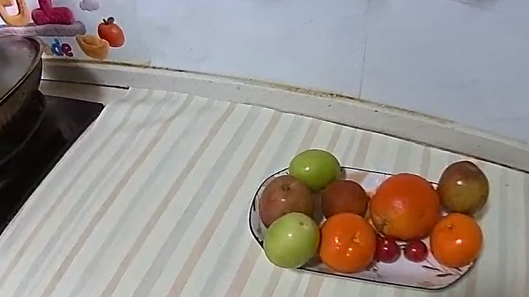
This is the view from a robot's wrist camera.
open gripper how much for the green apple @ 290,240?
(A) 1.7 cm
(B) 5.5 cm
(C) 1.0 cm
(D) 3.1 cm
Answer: (B)
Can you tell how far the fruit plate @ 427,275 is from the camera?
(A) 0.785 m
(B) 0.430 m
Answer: (B)
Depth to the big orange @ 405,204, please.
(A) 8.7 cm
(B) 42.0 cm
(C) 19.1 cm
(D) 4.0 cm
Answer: (B)
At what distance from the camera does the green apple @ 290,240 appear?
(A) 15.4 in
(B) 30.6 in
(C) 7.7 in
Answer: (A)
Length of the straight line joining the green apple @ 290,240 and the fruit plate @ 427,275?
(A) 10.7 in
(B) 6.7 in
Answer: (B)
